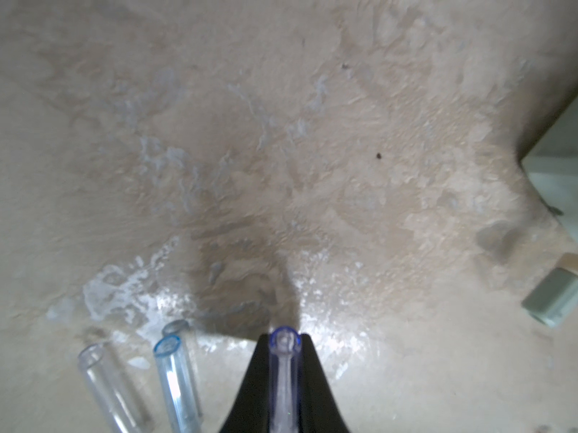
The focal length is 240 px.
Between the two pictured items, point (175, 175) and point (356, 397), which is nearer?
point (175, 175)

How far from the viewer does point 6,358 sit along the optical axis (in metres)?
0.086

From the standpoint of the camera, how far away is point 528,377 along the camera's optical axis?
5.16 inches

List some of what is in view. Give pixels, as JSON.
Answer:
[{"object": "clear cover", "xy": [283, 378]}]

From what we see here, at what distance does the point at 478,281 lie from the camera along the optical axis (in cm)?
11.0

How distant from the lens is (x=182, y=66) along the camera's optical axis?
2.84 inches

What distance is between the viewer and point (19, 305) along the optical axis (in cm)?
8.2

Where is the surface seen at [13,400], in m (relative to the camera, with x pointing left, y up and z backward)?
(0.101, -0.064, -0.090)

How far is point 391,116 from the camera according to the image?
86 mm

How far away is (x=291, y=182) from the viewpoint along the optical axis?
86 millimetres

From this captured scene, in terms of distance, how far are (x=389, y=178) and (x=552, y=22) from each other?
78 millimetres

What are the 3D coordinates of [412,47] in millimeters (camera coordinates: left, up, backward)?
(-42, 54, -81)

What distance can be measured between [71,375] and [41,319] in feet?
0.078

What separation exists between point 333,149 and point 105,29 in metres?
0.075

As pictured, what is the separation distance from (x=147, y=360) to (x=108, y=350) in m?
0.014

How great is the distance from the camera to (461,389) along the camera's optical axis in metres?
0.125

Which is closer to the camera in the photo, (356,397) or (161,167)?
(161,167)
